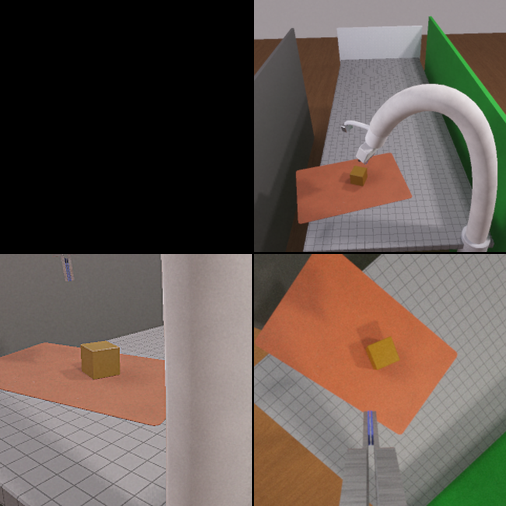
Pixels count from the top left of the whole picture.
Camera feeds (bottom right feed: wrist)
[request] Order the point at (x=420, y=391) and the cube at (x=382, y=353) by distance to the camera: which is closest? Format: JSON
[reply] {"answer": "cube at (x=382, y=353)"}
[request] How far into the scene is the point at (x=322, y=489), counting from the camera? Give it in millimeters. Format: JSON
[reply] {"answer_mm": 1120}
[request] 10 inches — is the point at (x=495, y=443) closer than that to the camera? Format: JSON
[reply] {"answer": false}
